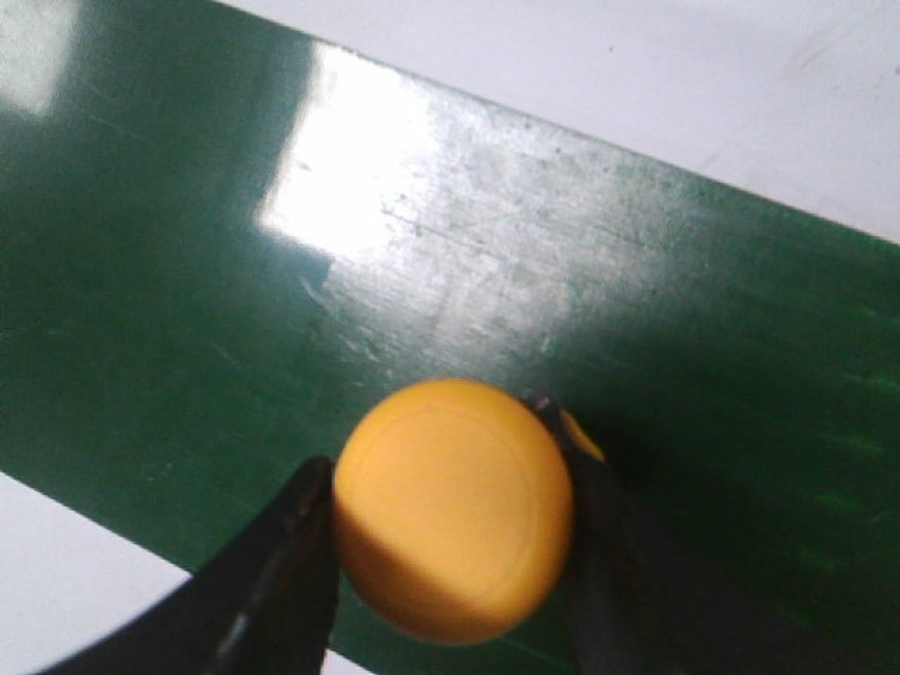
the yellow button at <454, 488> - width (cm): 3.3
